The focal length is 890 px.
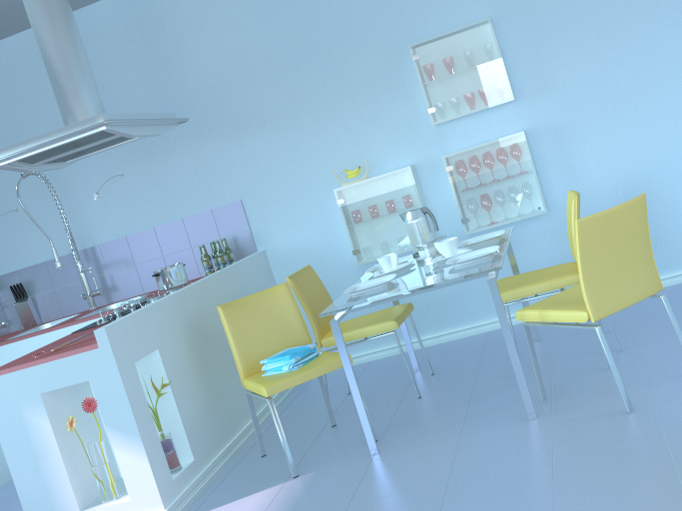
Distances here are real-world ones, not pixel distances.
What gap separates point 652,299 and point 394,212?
55.8 inches

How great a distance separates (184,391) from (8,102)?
2654 millimetres

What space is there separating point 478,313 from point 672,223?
1144mm

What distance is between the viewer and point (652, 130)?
4.65 metres

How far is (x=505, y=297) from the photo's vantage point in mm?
3896

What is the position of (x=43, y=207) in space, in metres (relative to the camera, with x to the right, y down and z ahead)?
(-1.86, -0.30, 5.52)

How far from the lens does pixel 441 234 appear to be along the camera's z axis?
499 centimetres

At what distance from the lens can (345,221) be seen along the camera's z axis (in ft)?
16.2

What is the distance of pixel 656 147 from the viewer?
4.66 metres

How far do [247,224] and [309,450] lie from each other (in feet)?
5.87

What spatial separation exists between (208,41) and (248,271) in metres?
1.38

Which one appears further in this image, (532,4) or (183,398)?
(532,4)

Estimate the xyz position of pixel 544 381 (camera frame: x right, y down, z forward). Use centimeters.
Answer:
(86, 53, 375)

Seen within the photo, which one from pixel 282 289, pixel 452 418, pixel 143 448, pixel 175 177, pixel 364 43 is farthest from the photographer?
pixel 175 177

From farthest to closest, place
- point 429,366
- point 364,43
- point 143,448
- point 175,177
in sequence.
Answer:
point 175,177 > point 364,43 > point 429,366 > point 143,448

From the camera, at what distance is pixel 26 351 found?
198 inches

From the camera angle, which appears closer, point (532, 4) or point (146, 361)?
point (146, 361)

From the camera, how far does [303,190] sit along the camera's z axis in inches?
202

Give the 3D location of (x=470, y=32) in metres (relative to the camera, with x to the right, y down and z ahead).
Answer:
(0.68, -1.17, 4.62)

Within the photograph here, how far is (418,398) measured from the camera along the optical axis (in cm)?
408

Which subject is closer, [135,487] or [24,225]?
[135,487]

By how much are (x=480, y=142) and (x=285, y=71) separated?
118cm

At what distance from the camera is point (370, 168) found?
5.02 m
